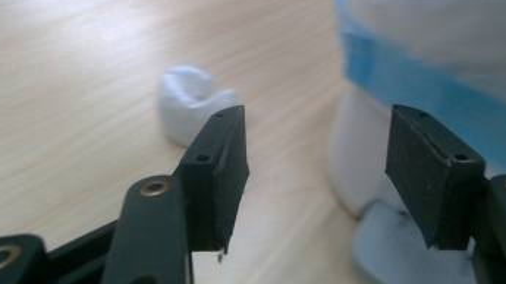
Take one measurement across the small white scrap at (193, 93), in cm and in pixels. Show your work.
True span ≈ 4.2 cm
Opposite edges: (160, 121), (212, 79)
Span in pixels = √((212 - 160)² + (121 - 79)²) = 67 px
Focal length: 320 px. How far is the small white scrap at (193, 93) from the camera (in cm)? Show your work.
Distance from the camera = focal length × true span / span in pixels = 320 × 4.2 / 67 = 20.1 cm
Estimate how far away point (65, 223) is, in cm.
17.0
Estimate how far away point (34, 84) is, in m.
0.232
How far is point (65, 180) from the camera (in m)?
0.185
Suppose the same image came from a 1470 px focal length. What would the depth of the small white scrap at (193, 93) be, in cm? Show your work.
Distance from the camera = focal length × true span / span in pixels = 1470 × 4.2 / 67 = 92.1 cm
